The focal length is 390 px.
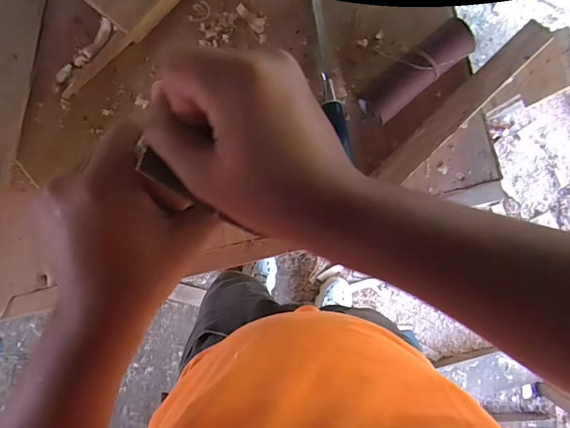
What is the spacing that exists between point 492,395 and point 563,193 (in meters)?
0.698

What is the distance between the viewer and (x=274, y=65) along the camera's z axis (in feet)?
0.584

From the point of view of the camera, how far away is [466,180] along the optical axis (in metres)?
0.352

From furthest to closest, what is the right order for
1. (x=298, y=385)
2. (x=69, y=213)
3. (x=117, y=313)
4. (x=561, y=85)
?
(x=561, y=85), (x=298, y=385), (x=117, y=313), (x=69, y=213)

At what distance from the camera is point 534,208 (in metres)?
1.290

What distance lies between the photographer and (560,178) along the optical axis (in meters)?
1.302

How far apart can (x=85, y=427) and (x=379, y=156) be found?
300 mm

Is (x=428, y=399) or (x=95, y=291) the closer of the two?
(x=95, y=291)

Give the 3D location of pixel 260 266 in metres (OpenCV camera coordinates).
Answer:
(-0.079, 0.168, 1.259)

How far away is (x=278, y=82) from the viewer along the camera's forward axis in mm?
178

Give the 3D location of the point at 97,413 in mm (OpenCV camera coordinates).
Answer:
(-121, 128, 254)

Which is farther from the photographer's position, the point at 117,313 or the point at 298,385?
the point at 298,385

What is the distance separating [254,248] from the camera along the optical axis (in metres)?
0.350

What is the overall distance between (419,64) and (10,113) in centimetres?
36.2

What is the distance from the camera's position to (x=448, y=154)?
35.4cm

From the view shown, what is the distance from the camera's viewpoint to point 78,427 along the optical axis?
0.243 metres

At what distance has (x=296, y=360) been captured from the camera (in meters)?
0.313

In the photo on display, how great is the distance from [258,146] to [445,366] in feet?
4.195

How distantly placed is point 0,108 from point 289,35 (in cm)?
26.9

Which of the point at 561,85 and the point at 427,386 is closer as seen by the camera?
the point at 427,386

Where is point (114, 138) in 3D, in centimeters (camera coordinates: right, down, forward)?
(-9.1, -4.0, 21.0)

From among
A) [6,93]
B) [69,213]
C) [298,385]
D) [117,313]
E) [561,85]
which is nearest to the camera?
[69,213]

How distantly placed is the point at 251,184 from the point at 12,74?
1.017 feet
